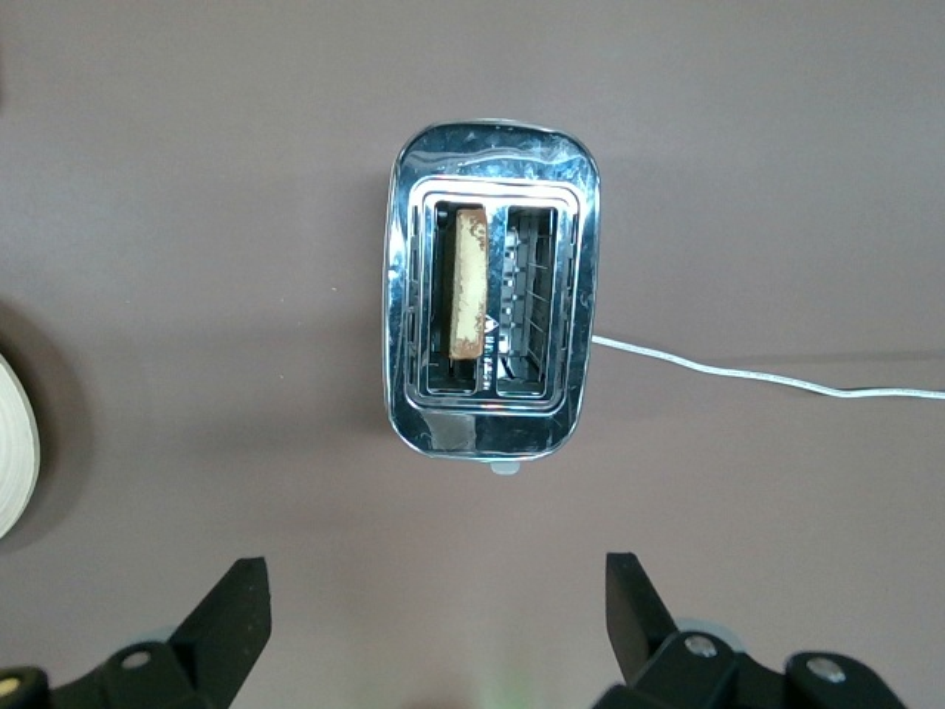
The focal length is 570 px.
Question: In a NumPy image array indexed as img[row, col] with row 0 at the top, is the row index of the toast larger than that of the toaster?
Answer: no

Question: Which of the toast or the toaster has the larger y coordinate if y increases downward in the image?
Answer: the toaster

